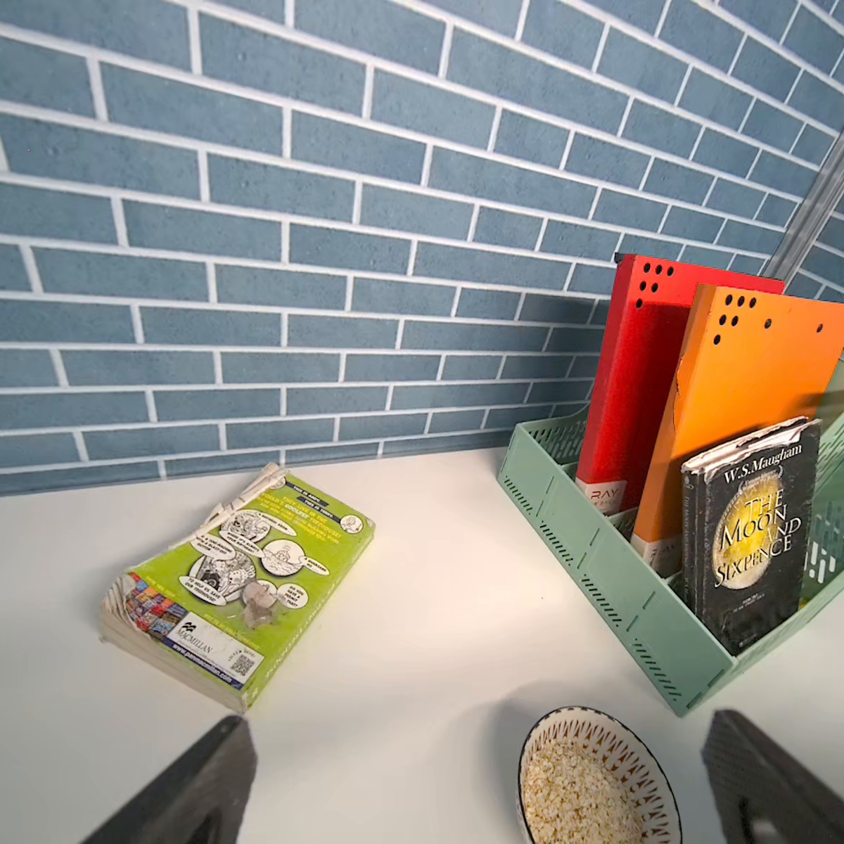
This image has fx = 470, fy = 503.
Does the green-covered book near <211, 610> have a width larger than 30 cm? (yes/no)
No
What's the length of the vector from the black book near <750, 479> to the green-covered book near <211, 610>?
45.0 cm
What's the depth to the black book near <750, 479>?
41.4 cm
